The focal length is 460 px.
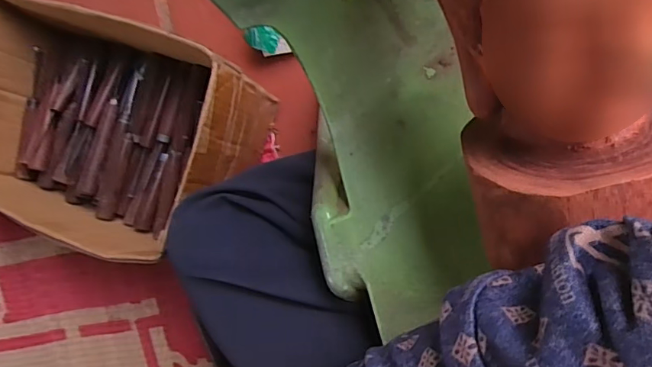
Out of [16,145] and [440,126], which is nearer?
[440,126]

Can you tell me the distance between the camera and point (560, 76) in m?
0.175

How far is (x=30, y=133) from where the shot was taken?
0.658 m

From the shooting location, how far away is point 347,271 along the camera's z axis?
33.8 cm

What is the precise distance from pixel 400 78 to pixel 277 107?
11.87 inches

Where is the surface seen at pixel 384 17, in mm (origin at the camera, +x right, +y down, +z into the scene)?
(45, -122, 345)

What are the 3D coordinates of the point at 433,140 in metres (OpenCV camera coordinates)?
(0.084, -0.033, 0.346)

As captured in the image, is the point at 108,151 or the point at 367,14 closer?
the point at 367,14

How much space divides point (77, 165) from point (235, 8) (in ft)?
1.507

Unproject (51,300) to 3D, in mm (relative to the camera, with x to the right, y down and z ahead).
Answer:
(-392, 173, 736)

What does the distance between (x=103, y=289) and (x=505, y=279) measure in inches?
26.23

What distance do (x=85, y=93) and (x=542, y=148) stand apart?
605 millimetres

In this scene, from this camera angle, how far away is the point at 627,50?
16.0 centimetres

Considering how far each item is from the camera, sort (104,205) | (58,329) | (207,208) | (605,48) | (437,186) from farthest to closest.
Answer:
(58,329) → (104,205) → (207,208) → (437,186) → (605,48)

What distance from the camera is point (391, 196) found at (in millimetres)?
343

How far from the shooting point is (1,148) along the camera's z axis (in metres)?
0.643

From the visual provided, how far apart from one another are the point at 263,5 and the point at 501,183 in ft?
0.559

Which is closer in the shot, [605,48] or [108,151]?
[605,48]

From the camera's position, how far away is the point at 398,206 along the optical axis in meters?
0.340

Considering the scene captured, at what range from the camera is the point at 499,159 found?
0.229 metres

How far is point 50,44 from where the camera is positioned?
66.7cm

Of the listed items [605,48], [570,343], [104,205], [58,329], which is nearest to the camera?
[570,343]

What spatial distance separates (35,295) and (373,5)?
0.675 metres
